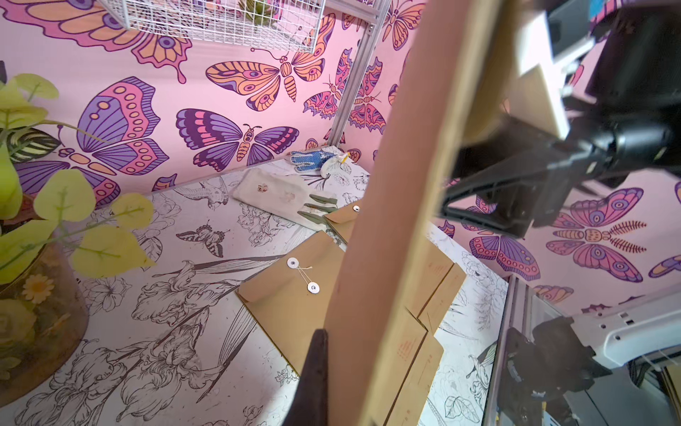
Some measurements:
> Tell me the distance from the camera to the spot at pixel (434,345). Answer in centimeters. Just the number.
47.3
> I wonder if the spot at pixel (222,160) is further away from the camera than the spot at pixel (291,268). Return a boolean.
true
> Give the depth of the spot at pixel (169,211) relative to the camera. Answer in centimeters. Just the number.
49.1
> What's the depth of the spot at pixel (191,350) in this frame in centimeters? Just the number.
34.3
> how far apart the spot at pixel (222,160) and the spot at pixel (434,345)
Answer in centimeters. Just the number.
63.3
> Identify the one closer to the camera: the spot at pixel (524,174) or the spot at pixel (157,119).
spot at pixel (524,174)
